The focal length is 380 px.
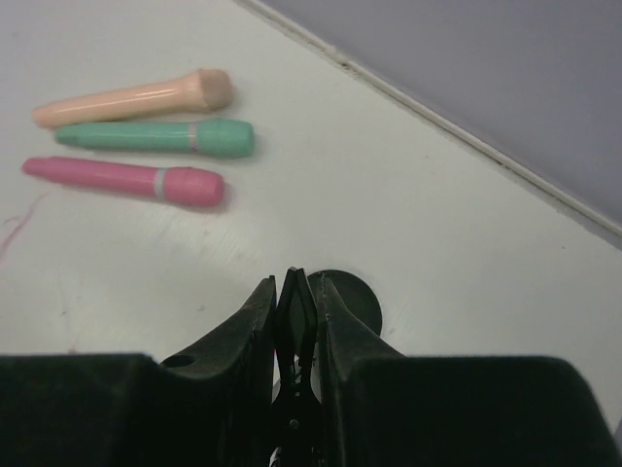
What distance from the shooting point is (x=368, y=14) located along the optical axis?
41.8 cm

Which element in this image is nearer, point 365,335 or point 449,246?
point 365,335

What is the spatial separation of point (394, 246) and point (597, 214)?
264mm

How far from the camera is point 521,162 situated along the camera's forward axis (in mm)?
484

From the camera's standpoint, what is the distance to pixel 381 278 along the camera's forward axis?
1.489ft

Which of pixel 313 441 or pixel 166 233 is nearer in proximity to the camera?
pixel 313 441

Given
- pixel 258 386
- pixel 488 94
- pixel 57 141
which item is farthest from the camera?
pixel 57 141

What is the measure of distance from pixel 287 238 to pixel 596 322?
38.5cm

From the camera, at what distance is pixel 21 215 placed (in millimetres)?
453

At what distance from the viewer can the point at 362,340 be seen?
85 mm

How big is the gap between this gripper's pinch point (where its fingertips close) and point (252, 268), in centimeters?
31.0

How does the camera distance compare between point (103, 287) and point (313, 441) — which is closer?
point (313, 441)

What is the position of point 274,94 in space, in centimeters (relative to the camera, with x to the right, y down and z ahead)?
(-5.0, -17.9, 48.5)

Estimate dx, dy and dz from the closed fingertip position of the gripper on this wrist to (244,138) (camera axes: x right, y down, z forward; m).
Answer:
(-0.073, -0.130, 0.284)

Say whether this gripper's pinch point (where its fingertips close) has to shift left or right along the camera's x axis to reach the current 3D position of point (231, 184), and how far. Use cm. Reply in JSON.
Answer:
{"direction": "left", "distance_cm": 9.4}

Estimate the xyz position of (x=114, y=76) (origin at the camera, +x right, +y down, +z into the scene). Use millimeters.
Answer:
(-255, -203, 482)

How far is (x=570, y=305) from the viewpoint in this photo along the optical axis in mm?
456

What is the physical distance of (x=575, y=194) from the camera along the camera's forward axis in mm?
478

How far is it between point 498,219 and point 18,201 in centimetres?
58.5

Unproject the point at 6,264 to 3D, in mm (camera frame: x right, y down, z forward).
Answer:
(-363, 34, 445)

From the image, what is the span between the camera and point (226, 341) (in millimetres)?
85

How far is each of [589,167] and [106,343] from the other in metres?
0.59

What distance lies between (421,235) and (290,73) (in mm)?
265

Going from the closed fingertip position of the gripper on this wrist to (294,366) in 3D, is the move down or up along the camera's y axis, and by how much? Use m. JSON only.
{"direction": "down", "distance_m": 0.020}

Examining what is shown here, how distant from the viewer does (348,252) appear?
458mm

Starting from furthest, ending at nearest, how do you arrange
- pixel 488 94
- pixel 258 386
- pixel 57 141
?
pixel 57 141 > pixel 488 94 > pixel 258 386

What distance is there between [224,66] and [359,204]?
24.8 centimetres
